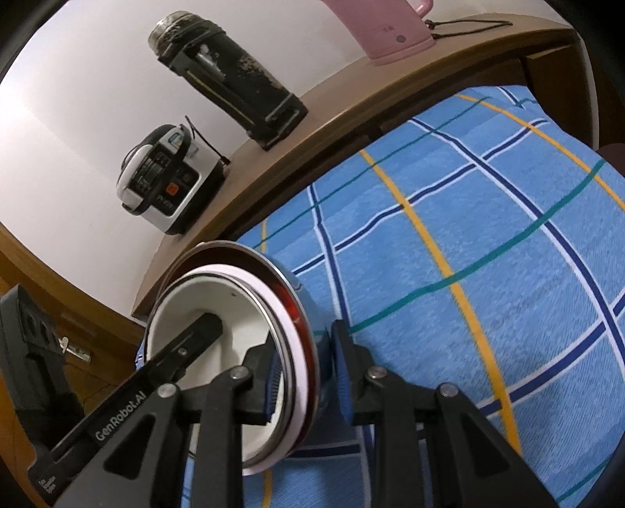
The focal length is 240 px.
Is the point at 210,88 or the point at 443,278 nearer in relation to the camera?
the point at 443,278

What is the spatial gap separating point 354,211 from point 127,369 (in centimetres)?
84.9

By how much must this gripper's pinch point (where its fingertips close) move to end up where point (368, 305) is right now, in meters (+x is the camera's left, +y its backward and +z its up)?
(-0.042, -0.030, 0.010)

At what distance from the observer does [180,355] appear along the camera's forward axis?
0.12 meters

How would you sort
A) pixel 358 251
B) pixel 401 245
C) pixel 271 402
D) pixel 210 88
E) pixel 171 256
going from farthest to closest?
pixel 171 256 > pixel 210 88 > pixel 358 251 > pixel 401 245 > pixel 271 402

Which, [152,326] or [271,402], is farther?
[152,326]

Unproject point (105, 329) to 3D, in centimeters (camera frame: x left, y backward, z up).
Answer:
(52.8, -45.3, -16.4)

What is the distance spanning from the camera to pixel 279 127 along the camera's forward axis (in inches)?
13.50

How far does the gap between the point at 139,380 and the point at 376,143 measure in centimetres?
30.8

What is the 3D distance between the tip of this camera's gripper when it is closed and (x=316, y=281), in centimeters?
8.0

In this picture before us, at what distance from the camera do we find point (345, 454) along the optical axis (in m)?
0.11

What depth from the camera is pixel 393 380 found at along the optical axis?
2.81 inches

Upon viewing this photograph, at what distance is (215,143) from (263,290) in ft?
2.27

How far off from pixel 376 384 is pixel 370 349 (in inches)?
2.85

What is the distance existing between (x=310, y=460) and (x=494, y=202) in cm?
21.5

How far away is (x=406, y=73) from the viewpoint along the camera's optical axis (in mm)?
216

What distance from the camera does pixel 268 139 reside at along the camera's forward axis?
1.159 ft

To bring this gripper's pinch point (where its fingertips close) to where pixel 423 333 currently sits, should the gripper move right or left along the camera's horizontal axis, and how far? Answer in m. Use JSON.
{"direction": "right", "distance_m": 0.067}

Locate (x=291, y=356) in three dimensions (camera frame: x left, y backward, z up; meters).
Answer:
(0.005, -0.091, -0.035)

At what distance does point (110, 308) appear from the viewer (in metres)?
0.49

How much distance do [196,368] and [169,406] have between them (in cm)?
9.8

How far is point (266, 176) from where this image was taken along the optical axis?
31.6cm

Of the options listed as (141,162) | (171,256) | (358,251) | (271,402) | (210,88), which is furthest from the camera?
(171,256)

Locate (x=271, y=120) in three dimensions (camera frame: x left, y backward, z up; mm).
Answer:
(53, -324, 233)

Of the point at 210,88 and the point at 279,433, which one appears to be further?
the point at 210,88

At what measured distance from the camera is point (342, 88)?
1.102ft

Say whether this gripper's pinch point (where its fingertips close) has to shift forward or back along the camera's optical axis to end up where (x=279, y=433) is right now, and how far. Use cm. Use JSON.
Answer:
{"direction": "back", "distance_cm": 4.7}
